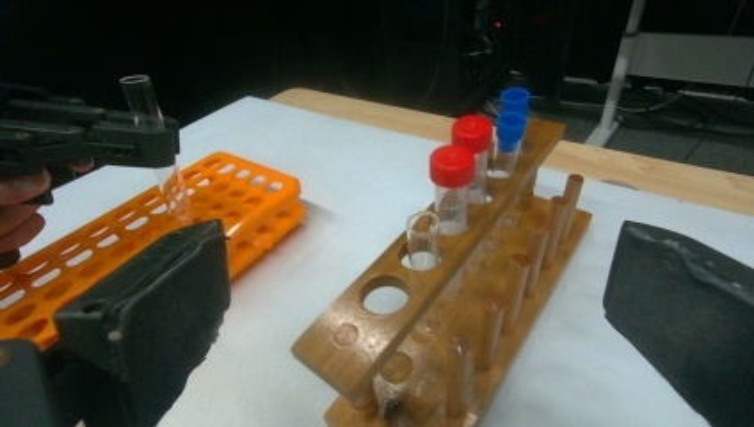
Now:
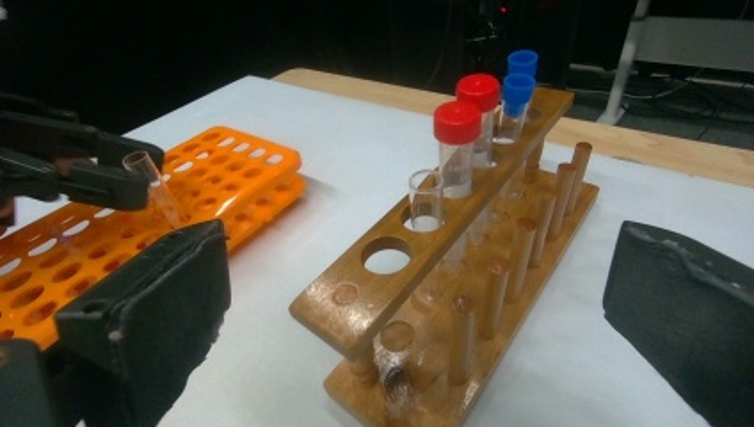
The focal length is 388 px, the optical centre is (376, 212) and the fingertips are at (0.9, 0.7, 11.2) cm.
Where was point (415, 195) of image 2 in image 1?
[412, 235]
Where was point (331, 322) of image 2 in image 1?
[332, 364]
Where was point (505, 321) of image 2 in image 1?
[502, 352]
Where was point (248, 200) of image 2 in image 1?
[249, 227]
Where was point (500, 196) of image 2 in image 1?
[495, 226]
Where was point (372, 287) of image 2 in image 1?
[372, 327]
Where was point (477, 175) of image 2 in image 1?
[472, 210]
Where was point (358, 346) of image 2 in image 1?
[359, 387]
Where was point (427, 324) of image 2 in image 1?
[425, 354]
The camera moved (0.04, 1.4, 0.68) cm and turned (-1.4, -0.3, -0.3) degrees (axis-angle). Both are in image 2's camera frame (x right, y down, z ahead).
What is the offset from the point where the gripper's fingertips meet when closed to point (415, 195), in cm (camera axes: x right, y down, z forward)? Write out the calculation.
Match in image 1: (412, 235)
Lens distortion: small
With the camera's turn undone = (412, 235) rotated by (1.4, 0.3, 0.3) degrees = (414, 226)
Disparity in y = 226 - 195 = 31 px
Pixels from centre = 226 - 212 = 14 px
Depth = (focal length × move down - pixels from centre × move ahead) / disparity = (388 × 1.4 - 14 × 0.68) / 31 = (543.2 - 9.52) / 31 = 533.68 / 31 = 17.2 cm
Right of the camera = (x - centre x) × depth / focal length = (415 - 376) × 17.2 / 388 = 1.7 cm
Down from the camera = (y - centre y) × depth / focal length = (195 - 212) × 17.2 / 388 = -0.8 cm
From the fingertips = (right, down, depth) - fingertips = (1.7, -0.8, 17.2) - (0.9, 0.7, 11.2) = (0.8, -1.5, 6.0) cm
Would closing now pinch that exact spot? no
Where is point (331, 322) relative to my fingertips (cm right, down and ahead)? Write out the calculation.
Match in image 1: (332, 364)
Lens distortion: small
With the camera's turn undone = (332, 364) rotated by (1.4, 0.3, 0.3) degrees = (334, 353)
Disparity in y = 353 - 322 = 31 px
Pixels from centre = 353 - 212 = 141 px
Depth = (focal length × move down - pixels from centre × move ahead) / disparity = (388 × 1.4 - 141 × 0.68) / 31 = (543.2 - 95.88) / 31 = 447.32 / 31 = 14.4 cm
Right of the camera = (x - centre x) × depth / focal length = (331 - 376) × 14.4 / 388 = -1.7 cm
Down from the camera = (y - centre y) × depth / focal length = (322 - 212) × 14.4 / 388 = 4.1 cm
From the fingertips = (right, down, depth) - fingertips = (-1.7, 4.1, 14.4) - (0.9, 0.7, 11.2) = (-2.6, 3.4, 3.2) cm
Would closing now pinch that exact spot? no
